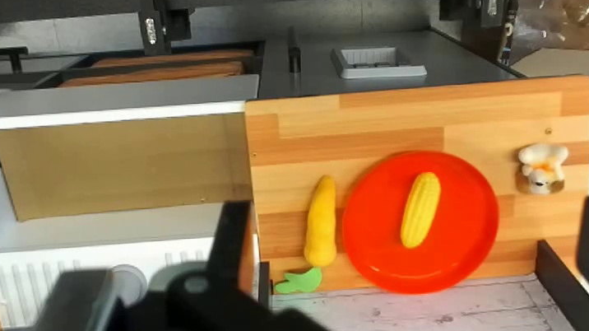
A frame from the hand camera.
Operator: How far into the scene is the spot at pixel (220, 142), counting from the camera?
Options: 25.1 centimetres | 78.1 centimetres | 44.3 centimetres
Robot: 78.1 centimetres
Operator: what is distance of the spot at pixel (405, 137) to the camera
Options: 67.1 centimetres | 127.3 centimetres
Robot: 67.1 centimetres
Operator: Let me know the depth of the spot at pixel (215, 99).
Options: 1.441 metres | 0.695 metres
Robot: 0.695 metres
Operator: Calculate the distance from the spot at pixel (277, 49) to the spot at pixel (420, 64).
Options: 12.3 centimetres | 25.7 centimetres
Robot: 25.7 centimetres
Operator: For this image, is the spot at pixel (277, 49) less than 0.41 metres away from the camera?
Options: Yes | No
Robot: No
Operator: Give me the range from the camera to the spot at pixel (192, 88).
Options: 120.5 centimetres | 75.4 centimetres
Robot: 75.4 centimetres
